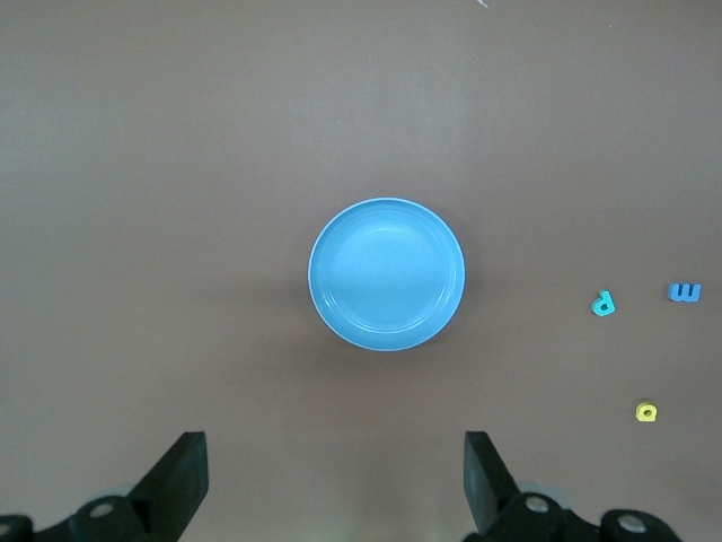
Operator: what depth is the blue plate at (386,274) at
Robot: 56.6cm.
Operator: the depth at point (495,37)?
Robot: 51.5cm.
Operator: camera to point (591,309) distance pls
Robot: 57.8cm.
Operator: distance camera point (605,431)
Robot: 61.2cm.
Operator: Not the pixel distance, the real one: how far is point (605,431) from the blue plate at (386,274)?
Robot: 38.5cm.
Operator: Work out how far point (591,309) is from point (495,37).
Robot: 36.4cm.
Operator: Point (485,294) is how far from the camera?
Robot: 57.6cm.
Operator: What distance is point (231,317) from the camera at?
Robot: 58.8cm.
